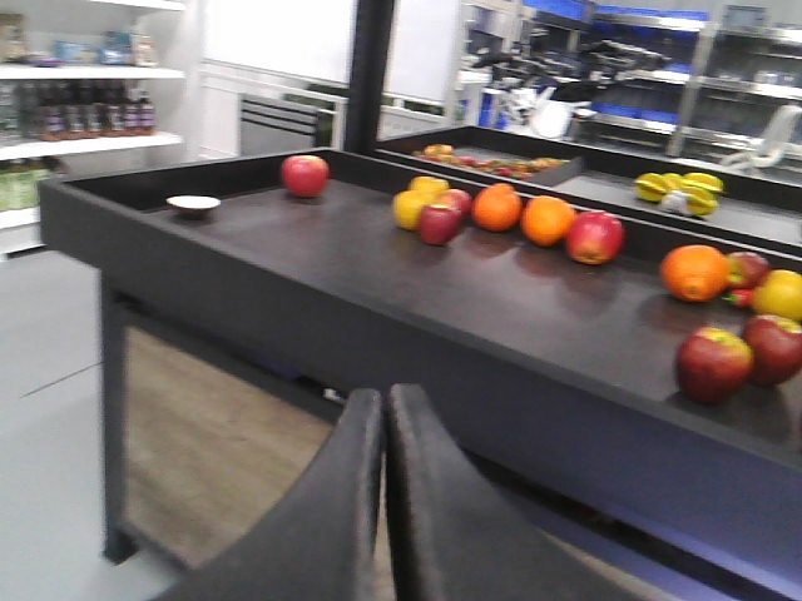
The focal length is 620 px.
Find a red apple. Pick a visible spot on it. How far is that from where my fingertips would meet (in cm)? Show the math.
Where the fingertips would meet: at (385, 428), depth ~ 12.0 cm
Red apple: at (594, 241), depth ~ 110.4 cm
Forward = object depth - fingertip depth = 110.4 - 12.0 = 98.4 cm
Right of the fingertips ~ 37.3 cm
Down from the fingertips ~ -8.9 cm
Total distance = sqrt(forward**2 + right**2 + down**2) = sqrt(98.4**2 + 37.3**2 + (-8.9)**2) = 105.6 cm
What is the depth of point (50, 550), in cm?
125.3
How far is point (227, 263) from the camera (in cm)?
77.9
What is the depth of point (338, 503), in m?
0.085
